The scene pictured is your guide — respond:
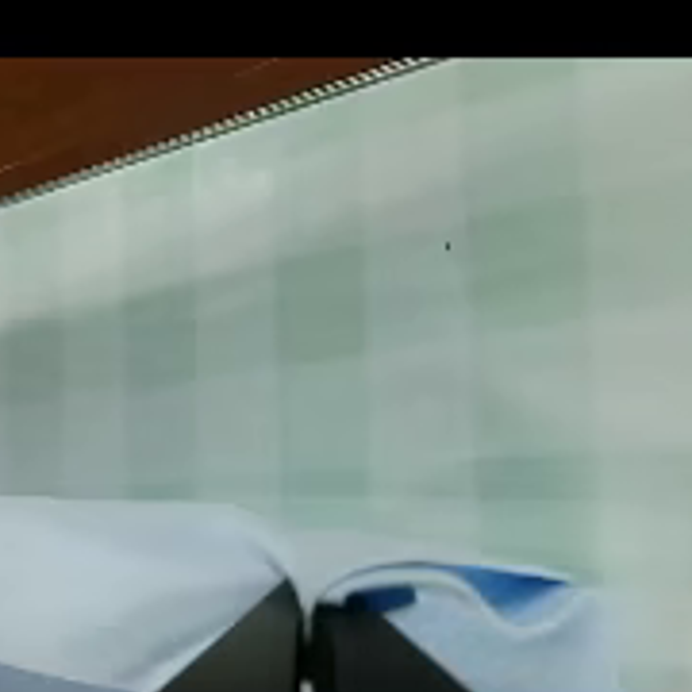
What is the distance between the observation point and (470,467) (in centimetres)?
30.5

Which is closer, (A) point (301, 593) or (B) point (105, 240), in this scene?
(A) point (301, 593)

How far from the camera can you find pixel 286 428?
0.347 metres

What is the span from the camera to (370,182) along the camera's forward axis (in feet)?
1.139

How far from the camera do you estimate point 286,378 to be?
13.84 inches

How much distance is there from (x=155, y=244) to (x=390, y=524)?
17.3 cm

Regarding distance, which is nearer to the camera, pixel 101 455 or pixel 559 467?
pixel 559 467

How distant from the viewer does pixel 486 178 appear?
322 millimetres

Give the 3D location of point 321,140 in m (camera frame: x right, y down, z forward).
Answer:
(-0.010, -0.082, 0.362)

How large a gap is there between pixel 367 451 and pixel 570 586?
8.7cm

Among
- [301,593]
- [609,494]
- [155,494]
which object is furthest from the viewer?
[155,494]

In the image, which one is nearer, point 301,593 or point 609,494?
point 301,593

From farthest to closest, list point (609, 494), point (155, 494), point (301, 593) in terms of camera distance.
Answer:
point (155, 494)
point (609, 494)
point (301, 593)

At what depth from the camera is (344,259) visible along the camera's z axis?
0.347m

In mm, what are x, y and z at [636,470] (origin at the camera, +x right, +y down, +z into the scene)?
(91, 39, 278)

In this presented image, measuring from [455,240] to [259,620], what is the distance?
0.195 m

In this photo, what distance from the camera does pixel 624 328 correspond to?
289mm

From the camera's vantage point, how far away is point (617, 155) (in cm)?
30.0

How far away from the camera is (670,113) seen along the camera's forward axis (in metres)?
0.294

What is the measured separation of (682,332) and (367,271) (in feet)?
0.382

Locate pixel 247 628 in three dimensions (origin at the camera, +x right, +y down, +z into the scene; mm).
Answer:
(-18, 51, 155)

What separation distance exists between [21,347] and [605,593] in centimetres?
30.4

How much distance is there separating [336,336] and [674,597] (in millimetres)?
152
